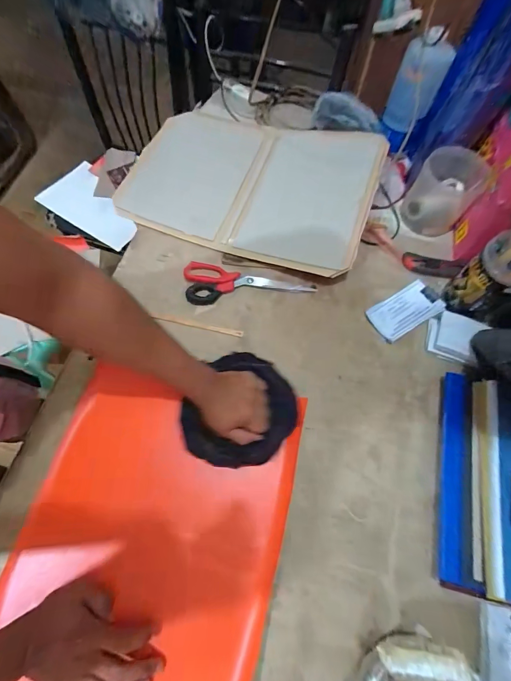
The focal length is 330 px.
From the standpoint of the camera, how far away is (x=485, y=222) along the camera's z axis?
0.57 meters

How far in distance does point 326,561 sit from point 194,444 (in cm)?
23.8

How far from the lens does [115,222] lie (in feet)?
3.72

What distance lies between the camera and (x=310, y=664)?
395mm

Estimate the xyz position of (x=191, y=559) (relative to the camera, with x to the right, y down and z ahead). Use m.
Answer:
(-0.085, 0.292, 0.434)

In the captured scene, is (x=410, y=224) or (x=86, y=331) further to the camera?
(x=410, y=224)

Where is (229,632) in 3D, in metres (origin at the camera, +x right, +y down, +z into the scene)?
(-0.032, 0.359, 0.399)

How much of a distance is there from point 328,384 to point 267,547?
250 mm

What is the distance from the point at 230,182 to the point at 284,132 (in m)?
0.15

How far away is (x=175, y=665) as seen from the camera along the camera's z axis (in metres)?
0.39

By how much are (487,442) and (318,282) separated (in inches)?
14.10

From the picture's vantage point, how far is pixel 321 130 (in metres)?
0.68

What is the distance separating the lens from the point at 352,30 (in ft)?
2.20

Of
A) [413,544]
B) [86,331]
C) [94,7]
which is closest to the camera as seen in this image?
[86,331]

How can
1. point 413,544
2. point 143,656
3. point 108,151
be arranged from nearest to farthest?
point 143,656, point 413,544, point 108,151

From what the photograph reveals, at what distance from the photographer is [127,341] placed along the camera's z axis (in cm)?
35.8

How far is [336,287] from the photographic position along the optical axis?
59.1 centimetres

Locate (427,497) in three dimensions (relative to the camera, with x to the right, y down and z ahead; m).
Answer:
(0.244, 0.223, 0.463)

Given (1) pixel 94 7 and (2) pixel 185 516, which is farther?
(1) pixel 94 7

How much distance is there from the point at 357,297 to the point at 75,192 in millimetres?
1043

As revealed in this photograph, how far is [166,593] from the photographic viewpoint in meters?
0.41

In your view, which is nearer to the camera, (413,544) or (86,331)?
(86,331)

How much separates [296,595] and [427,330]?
0.45 meters
